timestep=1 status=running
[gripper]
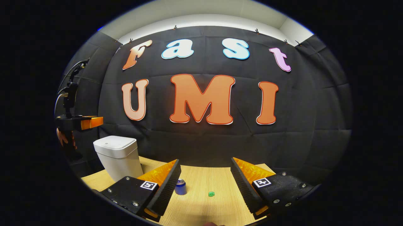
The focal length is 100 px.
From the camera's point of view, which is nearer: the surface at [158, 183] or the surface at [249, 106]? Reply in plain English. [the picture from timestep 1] In the comparison between the surface at [158, 183] and the surface at [249, 106], the closer to the camera is the surface at [158, 183].
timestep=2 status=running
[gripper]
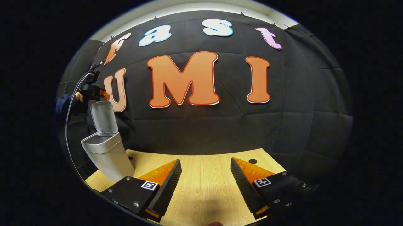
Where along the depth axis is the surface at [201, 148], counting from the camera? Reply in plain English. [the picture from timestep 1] The surface at [201, 148] sits 63.3cm from the camera.
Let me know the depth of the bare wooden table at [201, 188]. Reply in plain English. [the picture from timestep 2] The bare wooden table at [201, 188] sits 36.7cm from the camera.
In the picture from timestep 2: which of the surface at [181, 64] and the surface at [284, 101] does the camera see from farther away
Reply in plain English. Out of the surface at [181, 64] and the surface at [284, 101], the one further from the camera is the surface at [284, 101].
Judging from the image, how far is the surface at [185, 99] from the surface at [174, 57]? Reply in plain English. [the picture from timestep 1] The surface at [174, 57] lies at a distance from the surface at [185, 99] of about 35.5cm.
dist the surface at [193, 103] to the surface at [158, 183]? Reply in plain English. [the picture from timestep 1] In the real scene, the surface at [193, 103] and the surface at [158, 183] are separated by 53.8cm, point to point.
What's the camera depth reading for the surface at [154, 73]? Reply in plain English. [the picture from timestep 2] The z-distance from the camera to the surface at [154, 73] is 45.3cm.
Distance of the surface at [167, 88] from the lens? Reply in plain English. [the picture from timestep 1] From the lens, the surface at [167, 88] is about 59.6cm away.
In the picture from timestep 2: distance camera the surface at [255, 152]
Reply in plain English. Seen from the camera, the surface at [255, 152] lies at a depth of 62.9cm.
